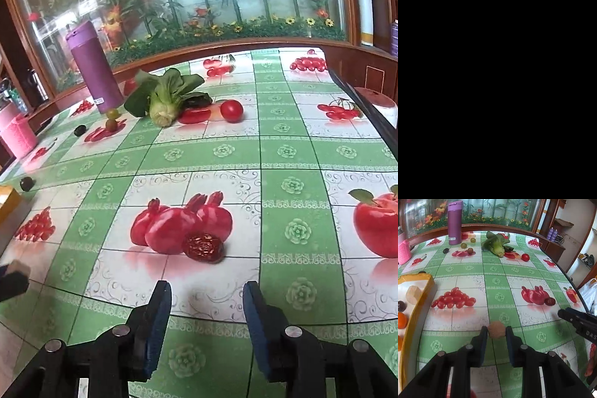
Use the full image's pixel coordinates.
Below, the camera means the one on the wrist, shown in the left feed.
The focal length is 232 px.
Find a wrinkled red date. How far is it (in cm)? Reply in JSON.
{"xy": [204, 248], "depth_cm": 16.4}
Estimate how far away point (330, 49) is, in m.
0.745
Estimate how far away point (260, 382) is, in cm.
10.6
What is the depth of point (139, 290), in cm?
15.9
